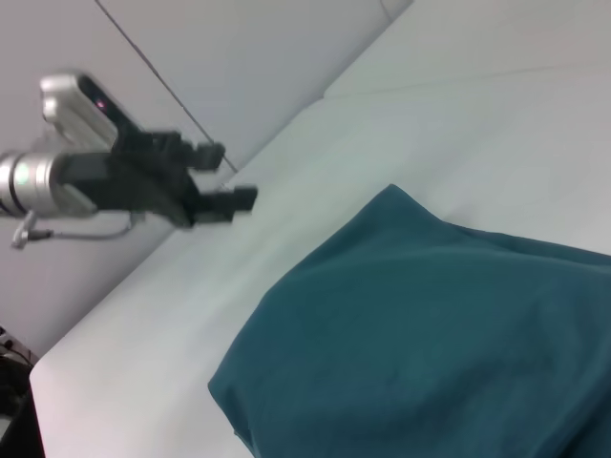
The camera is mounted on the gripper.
Q1. Estimate the real-world distance between the spot at pixel (148, 162) and the spot at pixel (380, 435).
A1. Roughly 26.9cm.

Q2. ok so the spot at pixel (147, 195) and the spot at pixel (380, 435), which one is further away from the camera in this shot
A2. The spot at pixel (147, 195).

Q3. the depth at the spot at pixel (410, 201)?
A3. Roughly 49.7cm.

